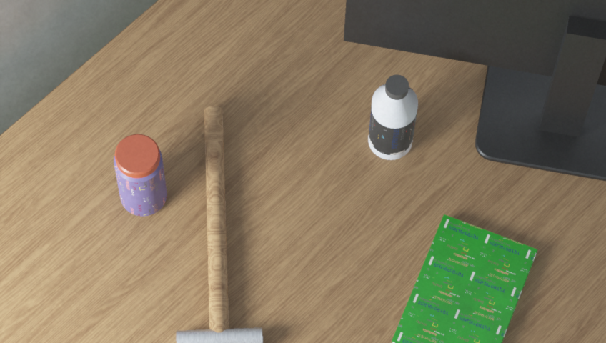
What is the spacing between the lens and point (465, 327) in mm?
2460

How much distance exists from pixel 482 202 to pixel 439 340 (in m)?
0.21

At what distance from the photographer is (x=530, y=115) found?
2.59m

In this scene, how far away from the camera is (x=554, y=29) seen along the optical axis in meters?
2.39

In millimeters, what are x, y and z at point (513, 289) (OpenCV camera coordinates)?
(274, 154, 2483)

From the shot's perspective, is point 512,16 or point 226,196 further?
point 226,196

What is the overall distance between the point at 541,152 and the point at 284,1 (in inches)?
16.53

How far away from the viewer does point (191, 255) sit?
2.51 meters

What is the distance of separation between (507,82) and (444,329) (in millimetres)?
373

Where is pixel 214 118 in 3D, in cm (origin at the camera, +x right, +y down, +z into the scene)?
(-11.9, -7.1, 256.7)

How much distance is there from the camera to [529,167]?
101.11 inches

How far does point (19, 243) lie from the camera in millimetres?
2515

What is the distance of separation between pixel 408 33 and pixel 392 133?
0.440 feet

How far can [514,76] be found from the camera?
2.62 metres

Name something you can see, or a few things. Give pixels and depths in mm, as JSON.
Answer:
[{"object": "hammer", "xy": [217, 244], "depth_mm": 2490}, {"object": "jar", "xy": [140, 175], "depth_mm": 2417}]

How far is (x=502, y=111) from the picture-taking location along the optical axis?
259.5cm
